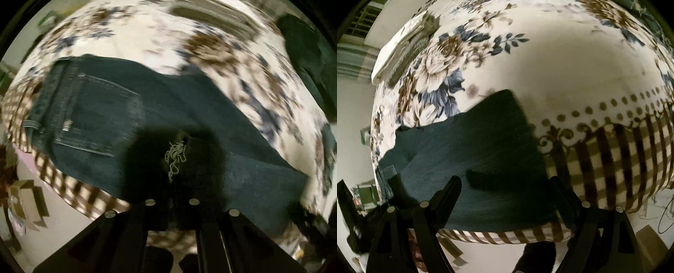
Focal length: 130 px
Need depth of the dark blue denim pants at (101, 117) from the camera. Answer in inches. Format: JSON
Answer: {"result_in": 6.0}
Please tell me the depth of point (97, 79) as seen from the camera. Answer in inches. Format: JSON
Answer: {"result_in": 6.2}
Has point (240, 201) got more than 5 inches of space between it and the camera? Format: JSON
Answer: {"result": true}
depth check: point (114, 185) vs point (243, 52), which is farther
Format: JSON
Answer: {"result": "point (243, 52)"}
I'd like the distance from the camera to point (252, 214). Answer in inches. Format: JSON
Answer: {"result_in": 6.3}
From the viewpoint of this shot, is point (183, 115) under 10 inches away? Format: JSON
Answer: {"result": true}
